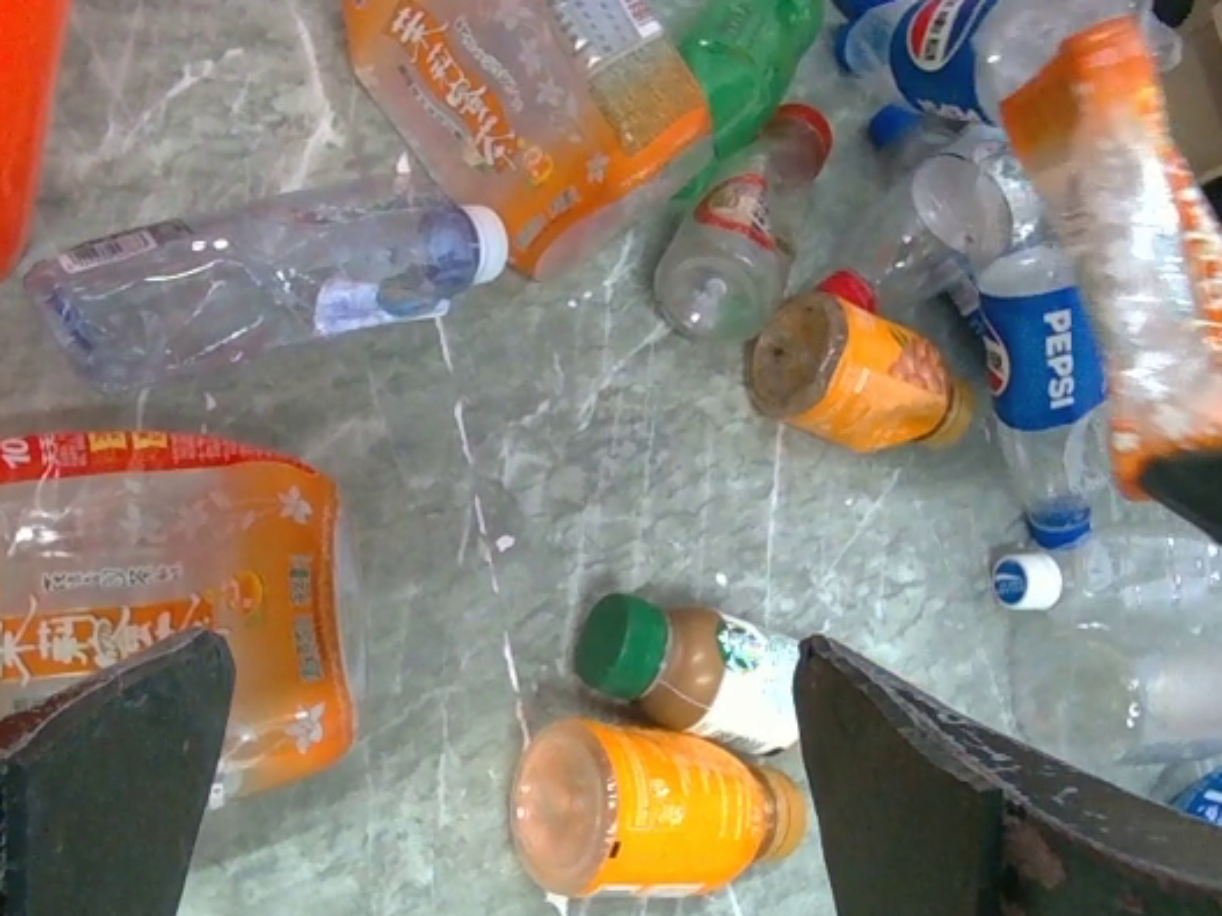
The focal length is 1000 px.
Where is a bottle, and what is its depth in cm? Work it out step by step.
Location: (650, 817)
Endpoints: (659, 731), (659, 896)
Apparent span = 896 - 731 = 165 px
Real span ≈ 5.9 cm
Depth = focal length × real span / apparent span = 1000 × 5.9 / 165 = 35.8 cm
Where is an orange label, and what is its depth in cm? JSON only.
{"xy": [42, 550], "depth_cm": 29.1}
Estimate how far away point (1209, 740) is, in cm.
56.7
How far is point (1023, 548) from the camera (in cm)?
58.0
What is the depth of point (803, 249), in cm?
54.7
